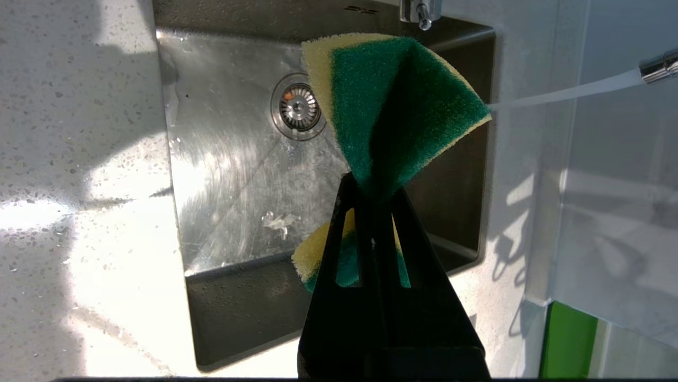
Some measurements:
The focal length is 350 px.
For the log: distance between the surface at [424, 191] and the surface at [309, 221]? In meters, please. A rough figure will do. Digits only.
0.25

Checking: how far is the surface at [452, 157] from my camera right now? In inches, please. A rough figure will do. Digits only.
26

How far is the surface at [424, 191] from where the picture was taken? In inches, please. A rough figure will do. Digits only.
29

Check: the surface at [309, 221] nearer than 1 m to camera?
Yes.

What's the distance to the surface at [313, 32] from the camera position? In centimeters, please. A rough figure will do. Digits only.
55

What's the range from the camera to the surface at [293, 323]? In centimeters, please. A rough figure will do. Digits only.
45

